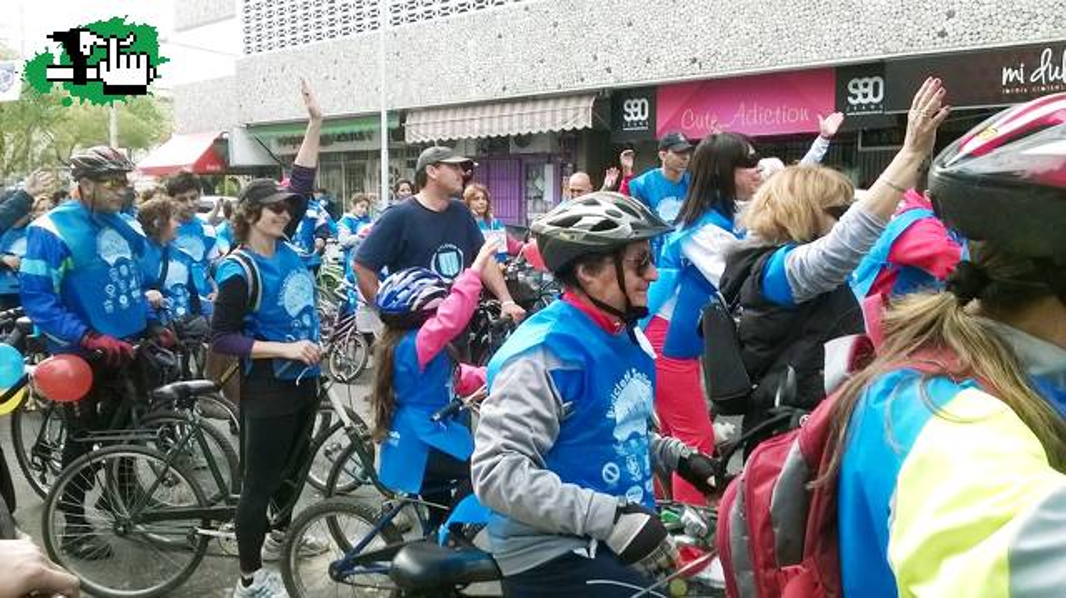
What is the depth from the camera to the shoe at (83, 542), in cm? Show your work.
Opposite edges: (61, 545), (110, 545)
Physical span across the line of sight ~ 25.2 cm
Span in pixels = 110 - 61 = 49 px
Focal length ~ 920 px
Depth = focal length * physical span / span in pixels = 920 * 25.2 / 49 = 473.1 cm
